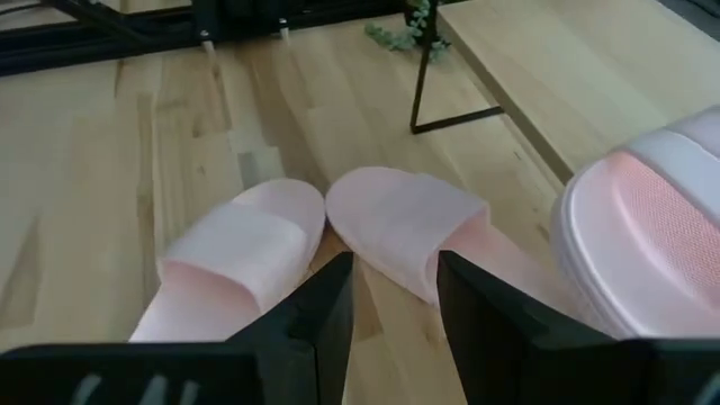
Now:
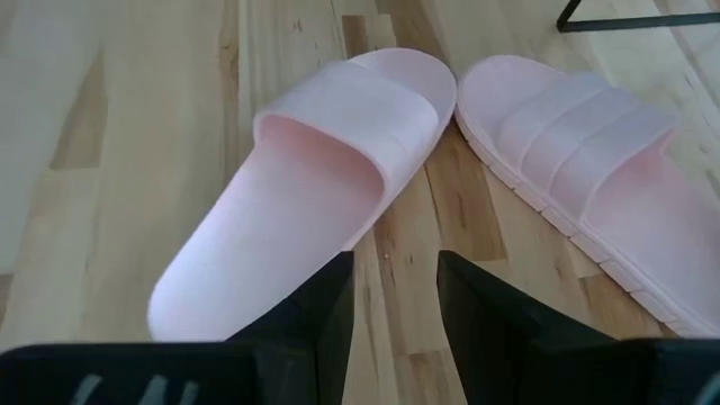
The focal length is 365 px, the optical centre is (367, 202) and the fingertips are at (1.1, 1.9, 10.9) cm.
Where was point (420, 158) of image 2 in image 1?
[297, 267]
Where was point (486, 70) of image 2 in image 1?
[348, 183]
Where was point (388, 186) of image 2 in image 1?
[261, 302]
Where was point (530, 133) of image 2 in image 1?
[375, 231]
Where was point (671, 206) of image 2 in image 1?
[501, 263]
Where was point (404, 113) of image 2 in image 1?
[272, 239]
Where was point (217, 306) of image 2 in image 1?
out of view
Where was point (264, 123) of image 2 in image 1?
[165, 267]
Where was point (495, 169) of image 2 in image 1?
[365, 258]
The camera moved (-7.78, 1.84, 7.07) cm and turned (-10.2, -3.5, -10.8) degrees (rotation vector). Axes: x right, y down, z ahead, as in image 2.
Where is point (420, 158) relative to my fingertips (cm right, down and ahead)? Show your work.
In image 1: (297, 267)
Lens distortion: small
Corrected for the turn = (297, 267) rotated by (10.2, 3.5, 10.8) degrees = (316, 190)
Disparity in x = 316 - 420 = -104 px
Pixels from centre = 316 - 367 = -51 px
Depth = (focal length * move right - pixels from centre * move ahead) / disparity = (365 * (-7.78) - (-51) * 7.07) / (-104) = (-2839.7 - (-360.57)) / (-104) = -2479.13 / (-104) = 23.8 cm
Right of the camera = (x - centre x) * depth / focal length = (420 - 367) * 23.8 / 365 = 3.5 cm
Down from the camera = (y - centre y) * depth / focal length = (158 - 202) * 23.8 / 365 = -2.9 cm
Offset = (right, down, depth) - fingertips = (3.5, -2.9, 23.8) - (1.1, 1.9, 10.9) = (2.4, -4.8, 12.9) cm
Between the fingers? no
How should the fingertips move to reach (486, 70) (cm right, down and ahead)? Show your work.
In image 1: (348, 183)
Lens distortion: small
Corrected for the turn = (348, 183) rotated by (10.2, 3.5, 10.8) degrees = (380, 116)
Disparity in x = 380 - 486 = -106 px
Pixels from centre = 380 - 367 = 13 px
Depth = (focal length * move right - pixels from centre * move ahead) / disparity = (365 * (-7.78) - 13 * 7.07) / (-106) = (-2839.7 - 91.91) / (-106) = -2931.61 / (-106) = 27.7 cm
Right of the camera = (x - centre x) * depth / focal length = (486 - 367) * 27.7 / 365 = 9.0 cm
Down from the camera = (y - centre y) * depth / focal length = (70 - 202) * 27.7 / 365 = -10.0 cm
Offset = (right, down, depth) - fingertips = (9.0, -10.0, 27.7) - (1.1, 1.9, 10.9) = (7.9, -11.9, 16.8) cm
Between the fingers? no
